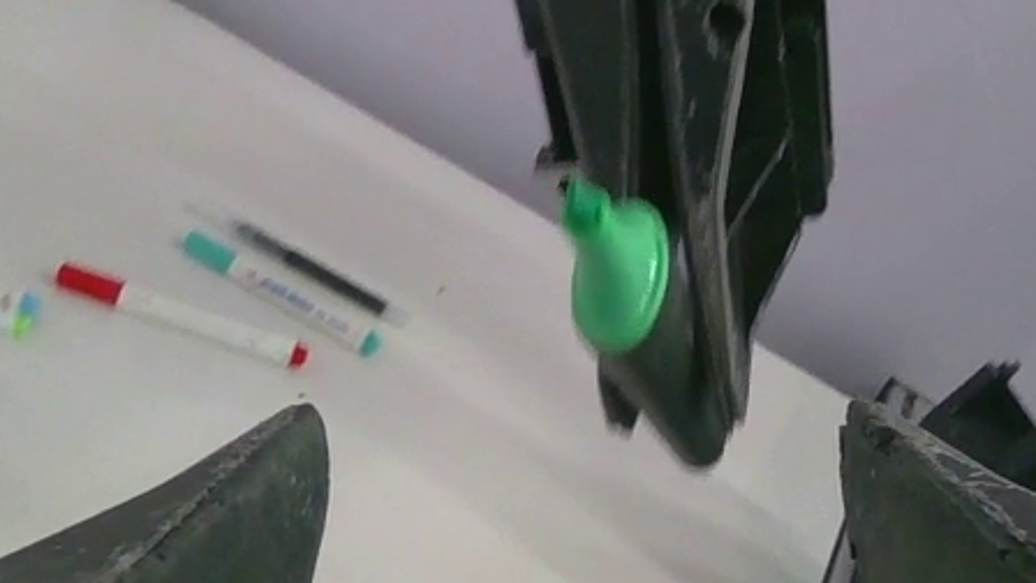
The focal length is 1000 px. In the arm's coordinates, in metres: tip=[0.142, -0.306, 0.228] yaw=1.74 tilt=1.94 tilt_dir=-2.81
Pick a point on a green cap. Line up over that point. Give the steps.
Green cap: at (620, 232)
Where the gripper would land: below the picture
Error right in the picture ≈ -0.004 m
Error up in the picture ≈ 0.019 m
Picture right, in the arm's axes = (cos(yaw), sin(yaw)) = (cos(1.74), sin(1.74)) = (-0.168, 0.986)
Picture up, in the arm's axes = (-sin(yaw), cos(yaw)) = (-0.986, -0.168)
Move = error right · picture right + error up · picture up = -0.004 · (-0.168, 0.986) + 0.019 · (-0.986, -0.168) = (-0.018, -0.007) m
Goal = tip + move = (0.142, -0.306) + (-0.018, -0.007) = (0.124, -0.313) m
Distance to move = √((-0.018)² + (-0.007)²) = 0.019 m
Lined up to begin with (within 0.02 m)? 0.019 < 0.02, so yes
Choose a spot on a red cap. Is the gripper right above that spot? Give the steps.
Red cap: at (89, 283)
Where the gripper would land: below the picture
Error right in the picture ≈ -0.175 m
Error up in the picture ≈ 0.304 m
Picture right, in the arm's axes = (cos(yaw), sin(yaw)) = (cos(1.74), sin(1.74)) = (-0.168, 0.986)
Picture up, in the arm's axes = (-sin(yaw), cos(yaw)) = (-0.986, -0.168)
Move = error right · picture right + error up · picture up = -0.175 · (-0.168, 0.986) + 0.304 · (-0.986, -0.168) = (-0.270, -0.224) m
Goal = tip + move = (0.142, -0.306) + (-0.270, -0.224) = (-0.128, -0.530) m
Distance to move = √((-0.270)² + (-0.224)²) = 0.351 m
Lined up (within 0.02 m)? 0.351 ≥ 0.02, so no
